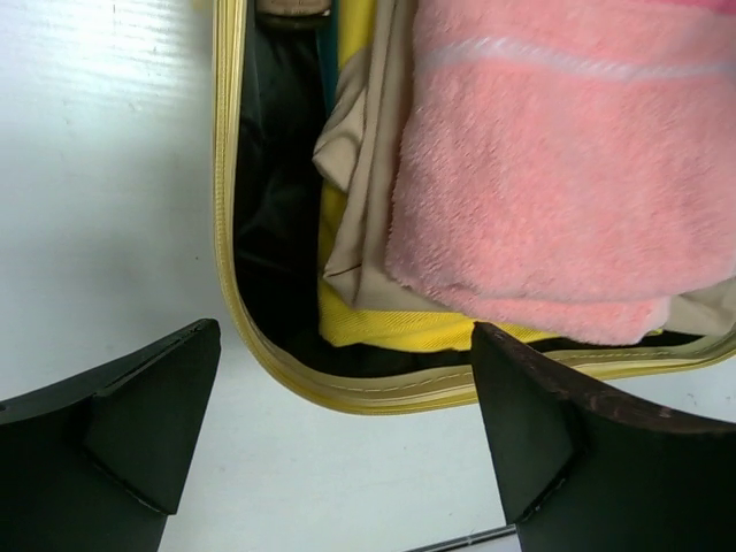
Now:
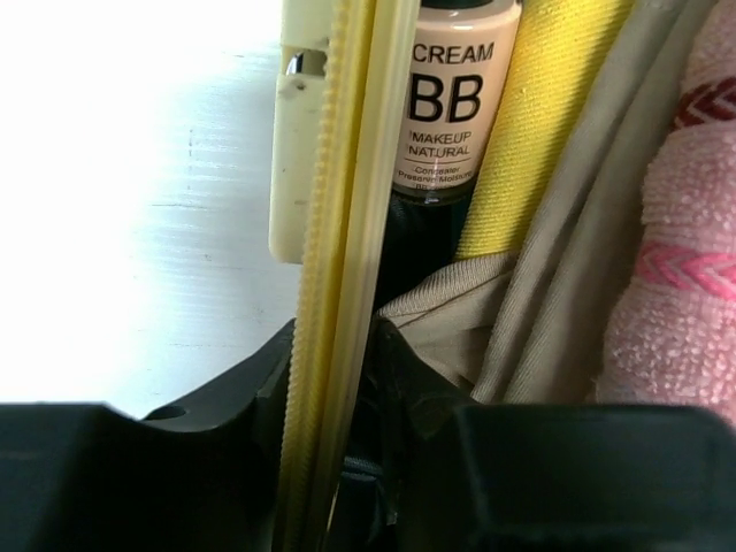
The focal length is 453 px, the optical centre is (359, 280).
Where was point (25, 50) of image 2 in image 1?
out of view
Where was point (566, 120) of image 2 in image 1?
out of view
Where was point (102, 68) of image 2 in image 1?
out of view
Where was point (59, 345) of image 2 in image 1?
out of view
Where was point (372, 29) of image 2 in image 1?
out of view
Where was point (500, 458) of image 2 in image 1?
on the gripper
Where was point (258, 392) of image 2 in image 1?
on the gripper
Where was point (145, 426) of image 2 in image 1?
on the gripper
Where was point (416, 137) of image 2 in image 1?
out of view
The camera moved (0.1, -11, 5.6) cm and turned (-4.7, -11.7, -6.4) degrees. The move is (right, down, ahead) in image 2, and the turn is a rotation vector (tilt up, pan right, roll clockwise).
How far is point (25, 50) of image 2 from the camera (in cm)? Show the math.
Same point in image 1: out of view, so can't triangulate
Depth ≈ 14.4 cm
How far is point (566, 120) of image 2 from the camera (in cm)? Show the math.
Same point in image 1: out of view, so can't triangulate
Depth ≈ 12.7 cm
